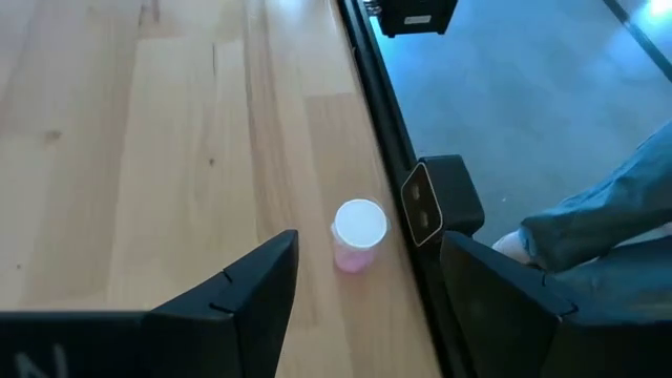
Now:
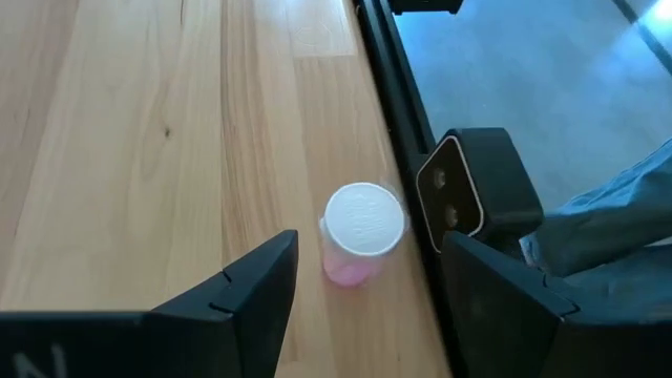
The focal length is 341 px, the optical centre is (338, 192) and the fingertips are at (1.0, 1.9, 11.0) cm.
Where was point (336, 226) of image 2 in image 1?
[342, 229]
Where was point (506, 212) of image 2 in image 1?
[458, 217]
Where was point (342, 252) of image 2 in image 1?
[347, 247]
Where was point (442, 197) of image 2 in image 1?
[418, 206]
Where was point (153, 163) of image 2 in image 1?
[203, 185]
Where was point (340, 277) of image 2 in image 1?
[346, 266]
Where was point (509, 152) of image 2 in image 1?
[462, 174]
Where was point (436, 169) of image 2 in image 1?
[413, 185]
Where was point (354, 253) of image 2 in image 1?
[354, 247]
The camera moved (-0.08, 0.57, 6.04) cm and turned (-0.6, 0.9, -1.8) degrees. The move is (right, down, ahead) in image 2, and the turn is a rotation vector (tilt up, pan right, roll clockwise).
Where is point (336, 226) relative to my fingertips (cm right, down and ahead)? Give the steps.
Match in image 1: (342, 229)
Lens distortion: small
With the camera's turn undone = (342, 229) rotated by (0.6, -0.9, 1.8) degrees = (336, 225)
Parallax in y = 225 − 226 = -1 px, too small to triangulate
Depth by eye ≈ 11.4 cm
Right of the camera = (x − centre x) × depth / focal length = (336 − 338) × 11.4 / 341 = -0.1 cm
Down from the camera = (y − centre y) × depth / focal length = (226 − 192) × 11.4 / 341 = 1.1 cm
Offset = (right, down, depth) − fingertips = (-0.1, 1.1, 11.4) − (1.0, 1.9, 11.0) = (-1.1, -0.8, 0.4) cm
Is that point where the fingertips would close? maybe
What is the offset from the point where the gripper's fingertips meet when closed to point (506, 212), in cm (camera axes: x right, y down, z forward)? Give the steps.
Match in image 1: (458, 217)
Lens distortion: small
With the camera's turn undone = (458, 217) rotated by (0.6, -0.9, 1.8) degrees = (451, 217)
Parallax in x = 451 − 506 = -55 px
Pixels from centre = 451 − 338 = 113 px
Depth = (focal length × move right − pixels from centre × move ahead) / parallax = (341 × (-0.08) − 113 × 6.04) / (-55) = (-27.28 − 682.52) / (-55) = -709.8 / (-55) = 12.9 cm
Right of the camera = (x − centre x) × depth / focal length = (506 − 338) × 12.9 / 341 = 6.4 cm
Down from the camera = (y − centre y) × depth / focal length = (212 − 192) × 12.9 / 341 = 0.8 cm
Offset = (right, down, depth) − fingertips = (6.4, 0.8, 12.9) − (1.0, 1.9, 11.0) = (5.4, -1.1, 1.9) cm
Is that point where the fingertips would close? no
